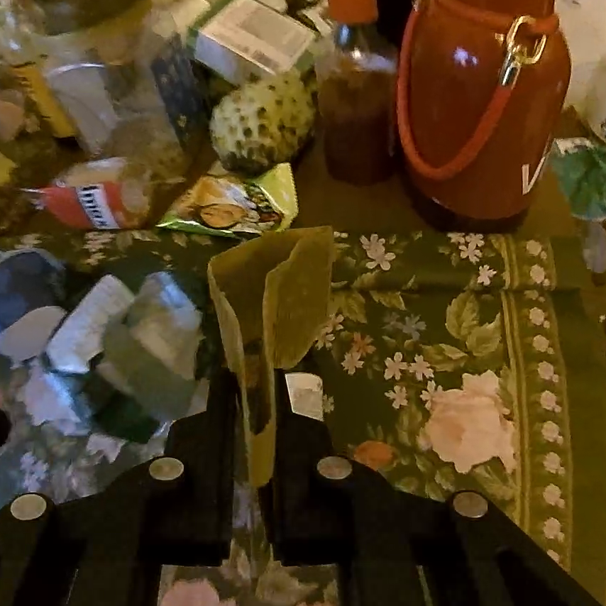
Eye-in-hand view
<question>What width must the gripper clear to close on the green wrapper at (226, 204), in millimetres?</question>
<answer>Roughly 87 mm</answer>
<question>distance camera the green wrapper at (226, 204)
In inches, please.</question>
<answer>Roughly 11.9 in</answer>
